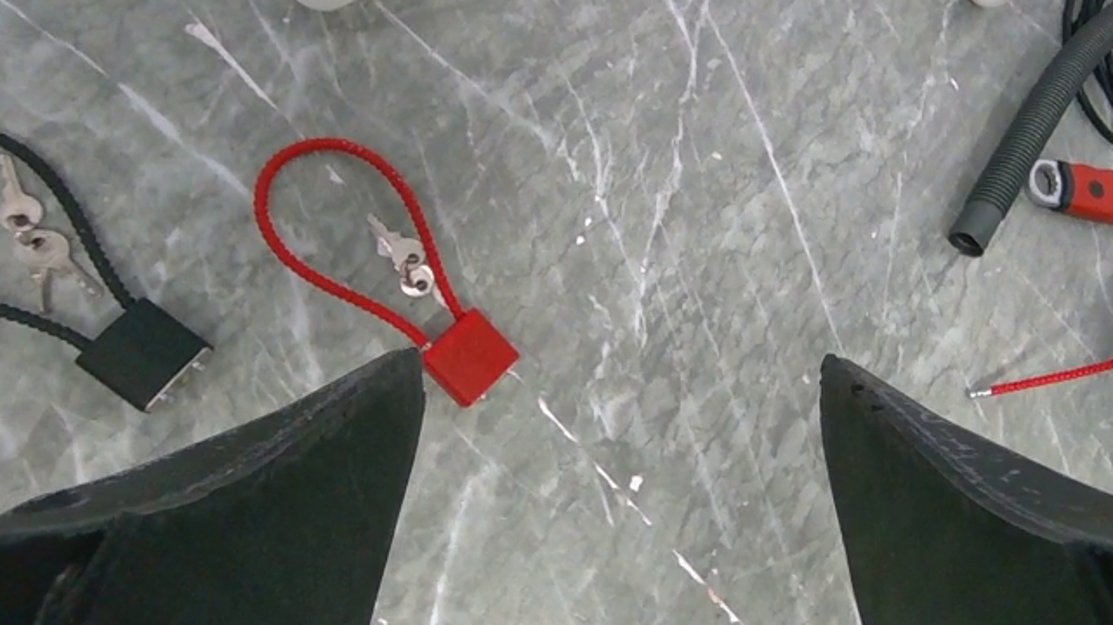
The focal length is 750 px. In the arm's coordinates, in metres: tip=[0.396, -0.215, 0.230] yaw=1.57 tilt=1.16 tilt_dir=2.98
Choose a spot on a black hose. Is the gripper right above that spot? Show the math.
Black hose: pixel (1054, 94)
Going straight down, the gripper lands at: (476, 423)
Error right in the image: about 0.345 m
Error up in the image: about 0.217 m
Image right, in the arm's axes = (cos(yaw), sin(yaw)) = (cos(1.57), sin(1.57)) = (0.001, 1.000)
Image up, in the arm's axes = (-sin(yaw), cos(yaw)) = (-1.000, 0.001)
Move = error right * image right + error up * image up = 0.345 * (0.001, 1.000) + 0.217 * (-1.000, 0.001) = (-0.217, 0.345) m
New position = tip + move = (0.396, -0.215) + (-0.217, 0.345) = (0.179, 0.130) m
Distance to move = sqrt((-0.217)^2 + 0.345^2) = 0.408 m
Lined up (within 0.02 m)? 0.408 >= 0.02, so no
